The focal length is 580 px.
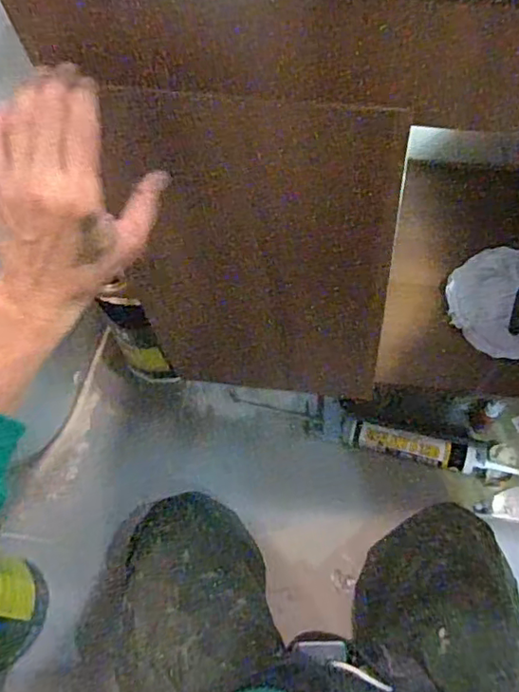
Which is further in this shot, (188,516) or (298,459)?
(298,459)

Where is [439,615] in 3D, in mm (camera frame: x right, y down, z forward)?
(207, 306, 651)

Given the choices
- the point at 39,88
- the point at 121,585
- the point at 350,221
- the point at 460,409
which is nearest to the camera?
the point at 39,88

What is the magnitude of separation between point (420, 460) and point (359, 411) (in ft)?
0.425

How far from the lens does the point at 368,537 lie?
3.044 feet

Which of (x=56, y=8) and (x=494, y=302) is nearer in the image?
(x=56, y=8)

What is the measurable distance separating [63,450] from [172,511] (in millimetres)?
303

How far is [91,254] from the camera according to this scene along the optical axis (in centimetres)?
39.8

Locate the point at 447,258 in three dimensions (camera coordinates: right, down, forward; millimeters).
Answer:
(285, -132, 838)

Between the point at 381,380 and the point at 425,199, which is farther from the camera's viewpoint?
the point at 381,380

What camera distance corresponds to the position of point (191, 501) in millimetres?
856

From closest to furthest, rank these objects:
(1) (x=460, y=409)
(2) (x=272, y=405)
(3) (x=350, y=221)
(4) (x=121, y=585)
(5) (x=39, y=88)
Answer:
1. (5) (x=39, y=88)
2. (3) (x=350, y=221)
3. (4) (x=121, y=585)
4. (1) (x=460, y=409)
5. (2) (x=272, y=405)

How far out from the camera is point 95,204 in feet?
1.244

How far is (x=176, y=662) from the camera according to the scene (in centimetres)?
65.4

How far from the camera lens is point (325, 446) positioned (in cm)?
98.7

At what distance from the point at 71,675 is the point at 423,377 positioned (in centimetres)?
68.7

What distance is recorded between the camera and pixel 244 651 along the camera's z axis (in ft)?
2.219

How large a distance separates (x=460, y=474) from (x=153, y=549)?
0.488 meters

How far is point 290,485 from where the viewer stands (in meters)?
0.996

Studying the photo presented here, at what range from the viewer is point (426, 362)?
3.037ft

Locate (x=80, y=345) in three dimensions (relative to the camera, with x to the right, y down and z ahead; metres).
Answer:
(-0.321, -0.004, 1.103)

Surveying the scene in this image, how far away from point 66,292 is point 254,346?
0.317 meters

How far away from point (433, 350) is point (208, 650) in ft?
1.753
